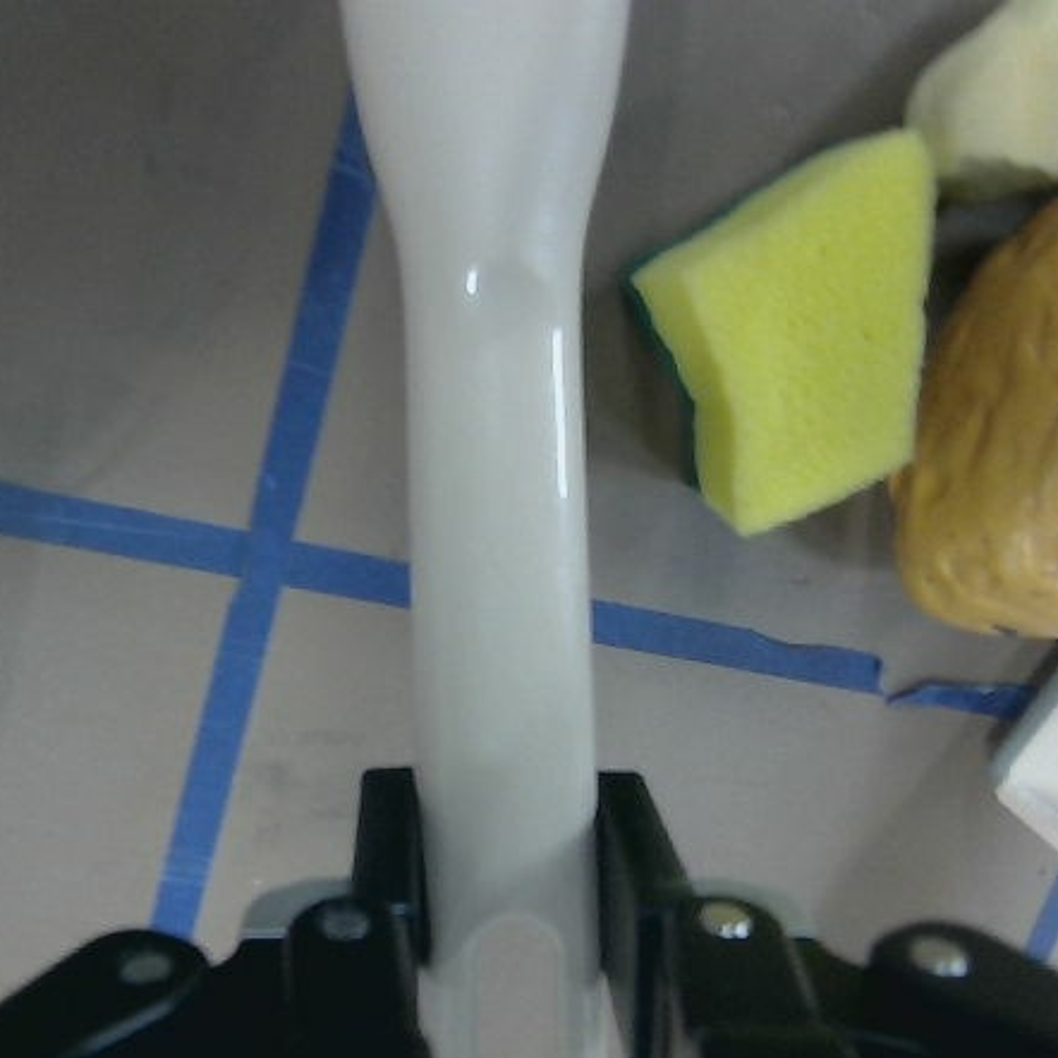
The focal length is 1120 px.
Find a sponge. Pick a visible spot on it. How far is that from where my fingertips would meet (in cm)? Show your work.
Where the fingertips would meet: pixel (504, 843), depth ≈ 15.9 cm
Sponge: pixel (791, 317), depth ≈ 20.6 cm
Ahead = object depth − fingertip depth = 20.6 − 15.9 = 4.7 cm
Right of the fingertips ≈ 5.6 cm
Down from the fingertips ≈ -8.5 cm
Distance = √(ahead² + right² + down²) = √(4.7² + 5.6² + (-8.5)²) = 11.2 cm
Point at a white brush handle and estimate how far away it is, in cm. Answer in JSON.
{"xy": [487, 96], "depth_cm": 13.0}
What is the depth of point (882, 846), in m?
0.286
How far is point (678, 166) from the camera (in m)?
0.224
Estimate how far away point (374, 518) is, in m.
0.230
